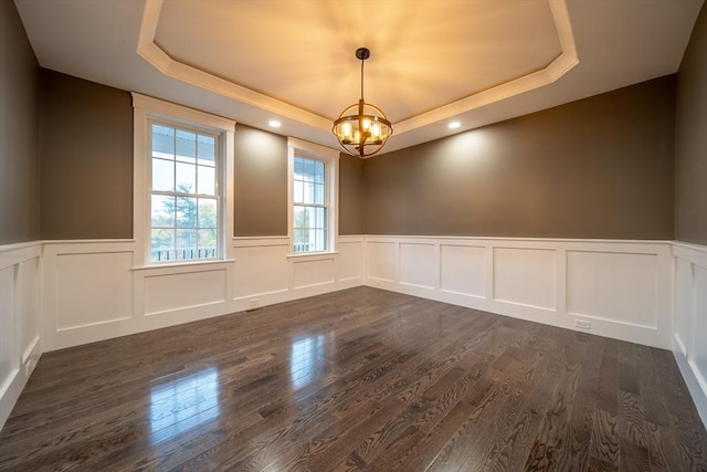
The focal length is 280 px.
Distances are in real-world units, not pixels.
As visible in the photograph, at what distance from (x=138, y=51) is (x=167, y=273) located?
2.18 m

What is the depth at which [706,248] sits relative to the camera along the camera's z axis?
5.57 feet

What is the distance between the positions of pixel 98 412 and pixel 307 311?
2283 mm

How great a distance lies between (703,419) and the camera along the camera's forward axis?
163 cm

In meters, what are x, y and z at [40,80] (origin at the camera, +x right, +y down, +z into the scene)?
(-2.81, -1.40, 2.49)

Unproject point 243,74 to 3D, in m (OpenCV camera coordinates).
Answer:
(-1.14, -1.67, 2.88)

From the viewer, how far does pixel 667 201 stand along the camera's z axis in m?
2.61

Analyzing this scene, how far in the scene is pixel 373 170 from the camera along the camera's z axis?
534 cm

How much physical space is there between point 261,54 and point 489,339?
3.54 m

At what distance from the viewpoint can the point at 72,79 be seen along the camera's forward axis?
265 centimetres

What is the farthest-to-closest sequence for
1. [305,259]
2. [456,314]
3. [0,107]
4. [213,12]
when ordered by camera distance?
[305,259]
[456,314]
[213,12]
[0,107]

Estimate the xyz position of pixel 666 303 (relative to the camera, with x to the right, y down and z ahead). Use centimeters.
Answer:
(295, 63, 262)

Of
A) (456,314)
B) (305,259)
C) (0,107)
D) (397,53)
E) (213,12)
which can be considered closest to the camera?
(0,107)

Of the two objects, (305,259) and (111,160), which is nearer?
(111,160)

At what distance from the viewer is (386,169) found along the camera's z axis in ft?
16.8

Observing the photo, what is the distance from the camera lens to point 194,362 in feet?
7.71

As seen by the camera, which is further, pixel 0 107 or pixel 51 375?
pixel 51 375

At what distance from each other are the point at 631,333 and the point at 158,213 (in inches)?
205

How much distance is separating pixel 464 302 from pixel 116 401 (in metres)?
3.85

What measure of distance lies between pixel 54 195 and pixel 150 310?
1402mm

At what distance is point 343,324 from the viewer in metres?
3.27

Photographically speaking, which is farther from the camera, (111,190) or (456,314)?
(456,314)

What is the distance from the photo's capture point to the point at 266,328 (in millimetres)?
3121
